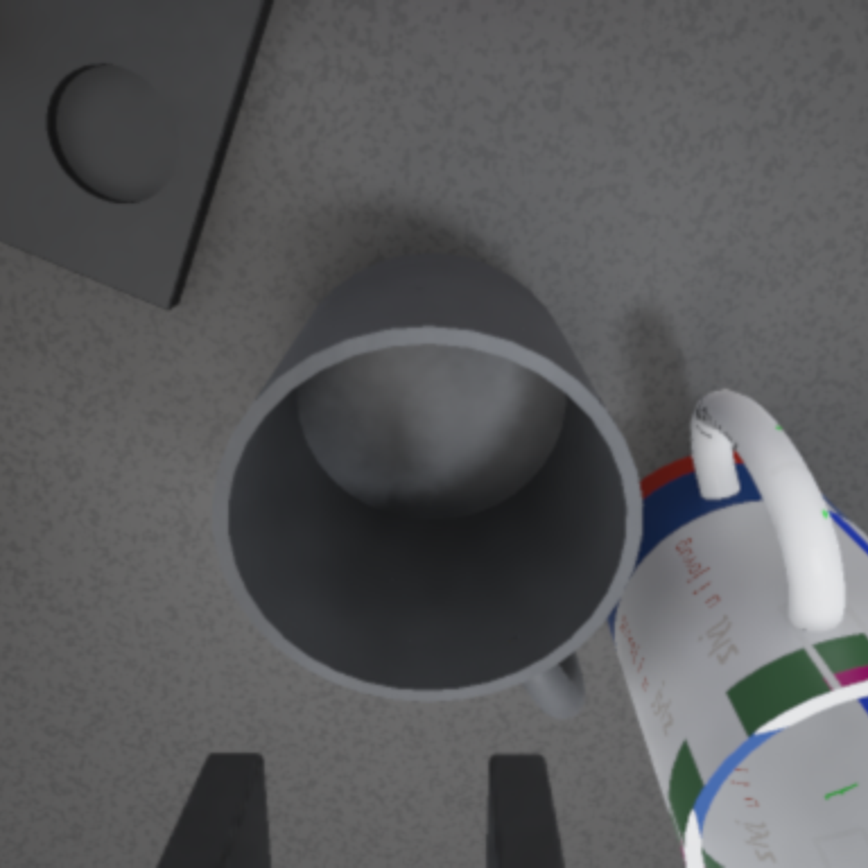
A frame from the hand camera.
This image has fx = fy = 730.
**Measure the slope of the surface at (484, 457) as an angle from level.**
~0 degrees.

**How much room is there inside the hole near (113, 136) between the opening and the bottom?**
~0.5 cm.

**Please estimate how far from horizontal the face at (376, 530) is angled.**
~90 degrees.

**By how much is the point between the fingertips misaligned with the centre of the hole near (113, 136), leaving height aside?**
~12.0 cm.

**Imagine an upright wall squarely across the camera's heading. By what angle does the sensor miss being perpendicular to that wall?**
~23 degrees.

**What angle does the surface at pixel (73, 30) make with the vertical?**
~90 degrees.

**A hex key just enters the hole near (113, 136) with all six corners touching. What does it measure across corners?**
~3.1 cm.

